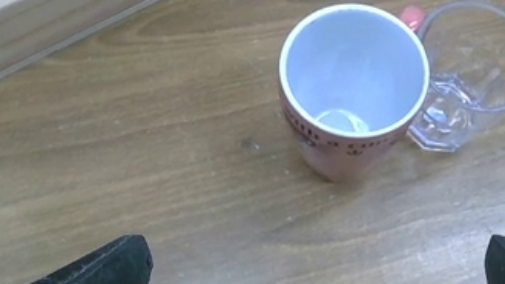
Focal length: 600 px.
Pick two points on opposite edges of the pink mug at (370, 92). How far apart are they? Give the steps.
Real size ≈ 6.6 cm
Opposite edges: (280, 92), (425, 92)
Size in pixels = 425 - 280 = 145 px
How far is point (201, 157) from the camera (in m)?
0.342
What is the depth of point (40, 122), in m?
0.339
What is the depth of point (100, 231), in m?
0.322
